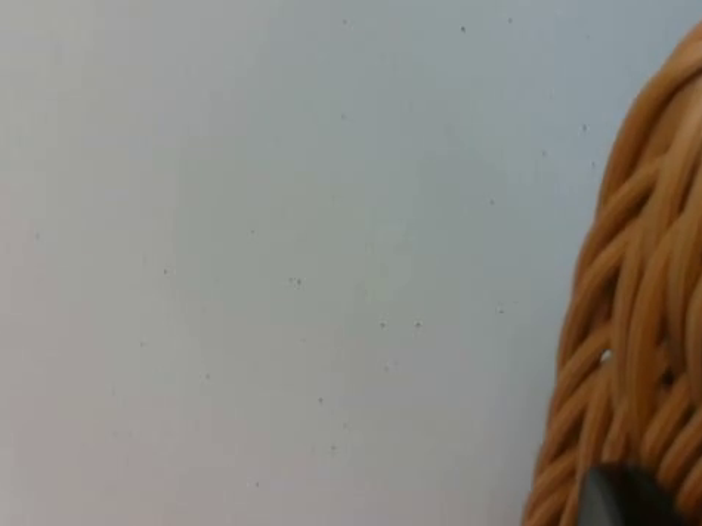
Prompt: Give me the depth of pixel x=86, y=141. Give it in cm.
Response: 24.8

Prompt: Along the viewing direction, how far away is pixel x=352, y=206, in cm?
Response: 29.2

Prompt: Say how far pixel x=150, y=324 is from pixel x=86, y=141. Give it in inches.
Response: 2.1

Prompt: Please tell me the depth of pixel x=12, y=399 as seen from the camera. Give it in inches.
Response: 9.0

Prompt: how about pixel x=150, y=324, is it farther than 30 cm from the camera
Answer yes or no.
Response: no

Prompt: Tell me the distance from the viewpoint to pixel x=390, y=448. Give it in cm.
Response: 28.8

